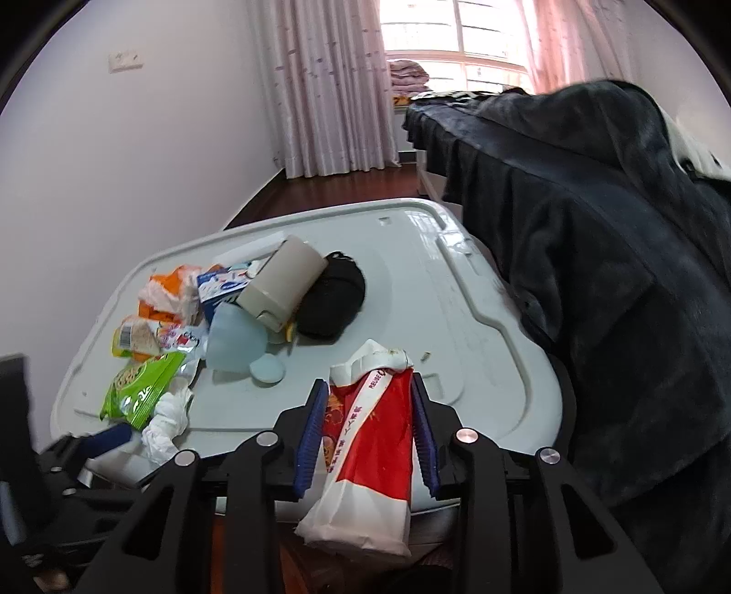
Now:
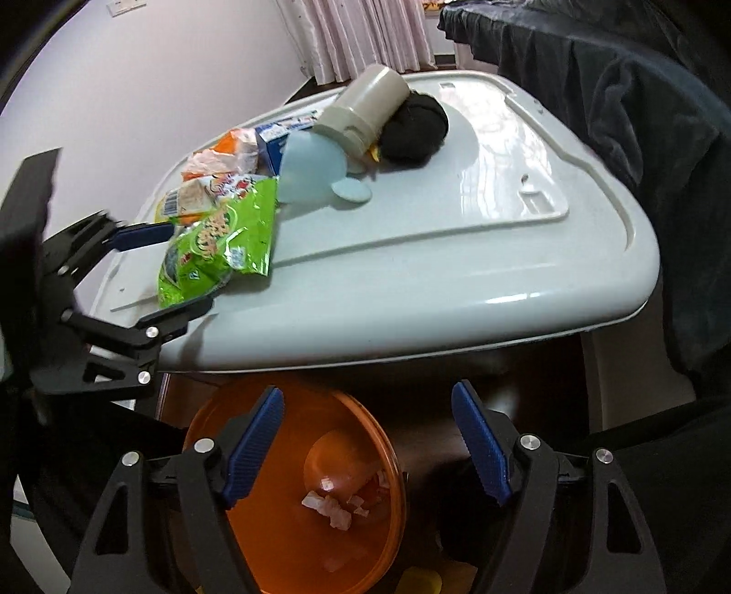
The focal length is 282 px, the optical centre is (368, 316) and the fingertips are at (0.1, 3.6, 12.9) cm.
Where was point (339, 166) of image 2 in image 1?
[260, 341]
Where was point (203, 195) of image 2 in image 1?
[151, 339]
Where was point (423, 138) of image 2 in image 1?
[336, 314]
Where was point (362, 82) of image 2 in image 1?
[279, 260]
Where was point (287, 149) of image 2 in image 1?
[213, 321]
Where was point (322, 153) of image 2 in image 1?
[244, 329]
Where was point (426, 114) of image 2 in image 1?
[341, 287]
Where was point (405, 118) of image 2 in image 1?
[320, 291]
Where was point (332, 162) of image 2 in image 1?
[253, 337]
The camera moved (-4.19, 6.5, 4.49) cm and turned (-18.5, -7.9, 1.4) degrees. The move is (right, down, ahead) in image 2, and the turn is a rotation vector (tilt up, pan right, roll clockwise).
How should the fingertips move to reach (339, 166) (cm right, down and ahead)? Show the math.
Same point in image 1: (260, 341)
Lens distortion: too large to triangulate
Estimated depth ≈ 19.0 cm
Right of the camera ≈ -2.2 cm
Down from the camera ≈ -11.3 cm
From the fingertips = (right, down, depth) - fingertips = (-2.2, -11.3, 19.0) - (0.1, 3.6, 12.9) = (-2.3, -14.9, 6.1) cm
Between the fingers? no
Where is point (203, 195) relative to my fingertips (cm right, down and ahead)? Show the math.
Same point in image 1: (151, 339)
Lens distortion: too large to triangulate
Estimated depth ≈ 21.9 cm
Right of the camera ≈ -15.9 cm
Down from the camera ≈ -11.7 cm
From the fingertips = (right, down, depth) - fingertips = (-15.9, -11.7, 21.9) - (0.1, 3.6, 12.9) = (-16.0, -15.3, 9.0) cm
Between the fingers? no
